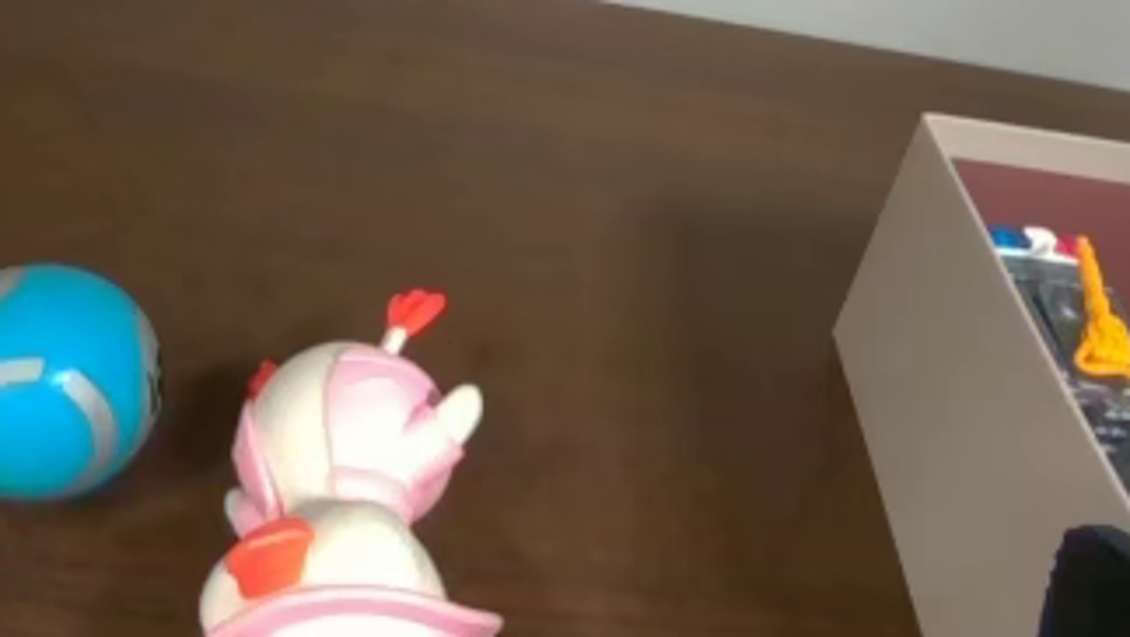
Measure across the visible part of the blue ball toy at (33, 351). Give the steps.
Actual size ~ 5.5 cm
Endpoints: (33, 267), (33, 498)
Size in pixels = 498 - 267 = 231 px
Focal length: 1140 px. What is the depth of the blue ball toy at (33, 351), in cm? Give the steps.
Distance = focal length * actual size / size in pixels = 1140 * 5.5 / 231 = 27.1 cm
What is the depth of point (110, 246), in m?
0.39
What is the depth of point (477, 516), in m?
0.32
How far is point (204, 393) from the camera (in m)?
0.34
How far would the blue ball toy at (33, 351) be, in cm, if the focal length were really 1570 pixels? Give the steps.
Distance = focal length * actual size / size in pixels = 1570 * 5.5 / 231 = 37.4 cm
